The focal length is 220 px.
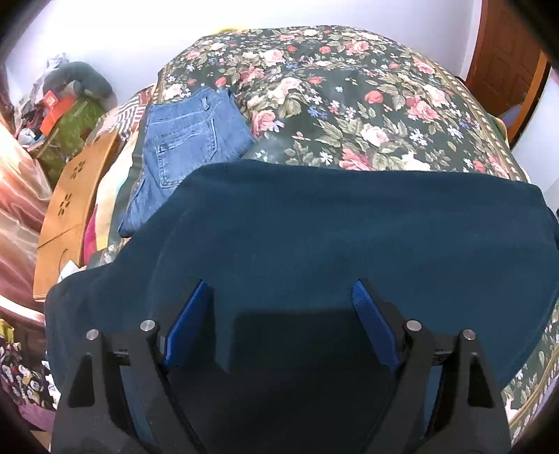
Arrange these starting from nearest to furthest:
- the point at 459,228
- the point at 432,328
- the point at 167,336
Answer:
the point at 167,336 → the point at 432,328 → the point at 459,228

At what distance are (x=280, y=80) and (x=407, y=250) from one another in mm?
281

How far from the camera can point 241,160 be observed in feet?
0.57

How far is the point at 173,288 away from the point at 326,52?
1.740 feet

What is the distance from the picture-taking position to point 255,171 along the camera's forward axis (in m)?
0.17

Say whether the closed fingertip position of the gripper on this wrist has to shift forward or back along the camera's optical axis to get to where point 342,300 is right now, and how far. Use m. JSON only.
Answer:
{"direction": "back", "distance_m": 0.019}

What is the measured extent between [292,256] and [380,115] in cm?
22.4

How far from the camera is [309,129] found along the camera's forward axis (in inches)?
8.33

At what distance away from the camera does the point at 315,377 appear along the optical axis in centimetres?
9.0

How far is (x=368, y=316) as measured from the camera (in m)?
0.09

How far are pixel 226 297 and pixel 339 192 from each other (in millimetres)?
111

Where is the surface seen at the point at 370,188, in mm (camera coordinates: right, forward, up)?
(73, 160, 29)

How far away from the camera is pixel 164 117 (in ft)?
1.15

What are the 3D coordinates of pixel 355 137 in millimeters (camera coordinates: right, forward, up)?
(87, 223, 102)

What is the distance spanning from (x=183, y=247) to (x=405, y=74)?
0.41 meters

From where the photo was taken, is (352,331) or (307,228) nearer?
(352,331)

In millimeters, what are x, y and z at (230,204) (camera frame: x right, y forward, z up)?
(-37, 156, 15)

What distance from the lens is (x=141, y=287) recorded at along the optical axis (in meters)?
0.15

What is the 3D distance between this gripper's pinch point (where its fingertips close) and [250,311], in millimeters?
28

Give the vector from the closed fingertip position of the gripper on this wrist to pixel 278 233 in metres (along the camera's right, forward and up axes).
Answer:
(-0.001, 0.011, 0.029)

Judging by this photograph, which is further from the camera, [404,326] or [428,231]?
[428,231]

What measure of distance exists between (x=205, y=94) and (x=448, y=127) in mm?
448

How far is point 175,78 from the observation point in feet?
1.36

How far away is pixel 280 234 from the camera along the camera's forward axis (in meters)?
0.14

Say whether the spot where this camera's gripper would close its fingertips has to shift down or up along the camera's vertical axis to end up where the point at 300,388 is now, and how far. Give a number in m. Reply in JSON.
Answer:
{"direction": "down", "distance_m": 0.051}

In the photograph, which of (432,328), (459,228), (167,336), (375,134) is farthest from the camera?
(375,134)

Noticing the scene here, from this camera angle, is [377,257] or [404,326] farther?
[377,257]
